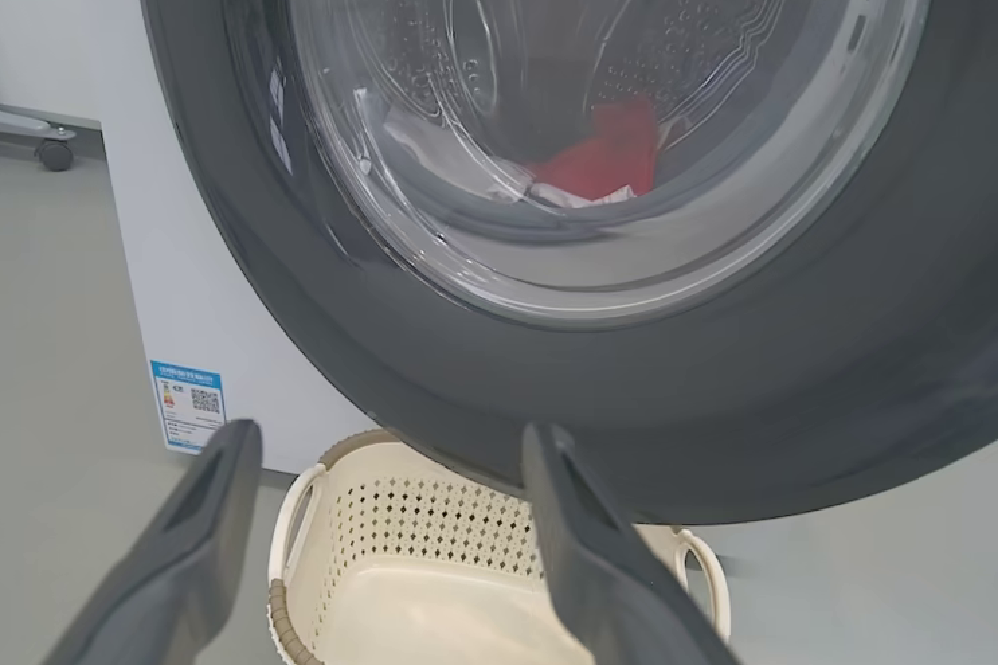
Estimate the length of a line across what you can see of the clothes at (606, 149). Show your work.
Actual span ≈ 7.3 cm
Opposite edges: (550, 157), (657, 143)
Apparent span = √((657 - 550)² + (157 - 143)²) = 108 px
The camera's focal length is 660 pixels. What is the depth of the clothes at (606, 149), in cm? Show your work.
Depth = focal length × actual span / apparent span = 660 × 7.3 / 108 = 44.6 cm
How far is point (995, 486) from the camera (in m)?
0.807
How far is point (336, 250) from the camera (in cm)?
44.7
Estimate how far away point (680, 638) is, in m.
0.065
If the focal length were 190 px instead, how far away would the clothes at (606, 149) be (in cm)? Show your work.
Depth = focal length × actual span / apparent span = 190 × 7.3 / 108 = 12.8 cm
